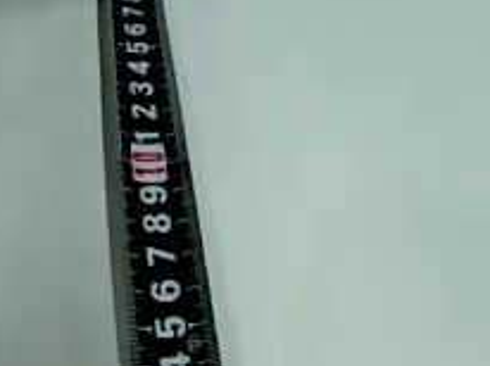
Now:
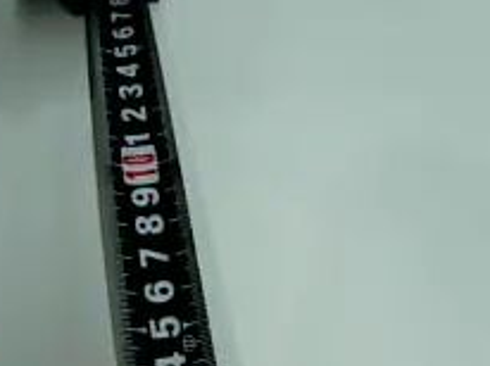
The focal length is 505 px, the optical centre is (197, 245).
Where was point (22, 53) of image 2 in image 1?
out of view
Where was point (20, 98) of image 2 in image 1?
[30, 18]
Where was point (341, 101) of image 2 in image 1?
[316, 31]
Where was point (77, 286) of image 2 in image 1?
[67, 165]
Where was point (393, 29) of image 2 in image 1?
out of view
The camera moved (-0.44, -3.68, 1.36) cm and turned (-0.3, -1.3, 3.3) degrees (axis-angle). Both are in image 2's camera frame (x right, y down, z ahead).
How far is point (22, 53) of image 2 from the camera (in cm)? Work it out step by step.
Match in image 1: out of view, so can't triangulate
Depth ≈ 18.2 cm
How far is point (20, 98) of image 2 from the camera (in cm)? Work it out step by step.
Match in image 1: (30, 18)
Lens distortion: too large to triangulate
Depth ≈ 17.4 cm
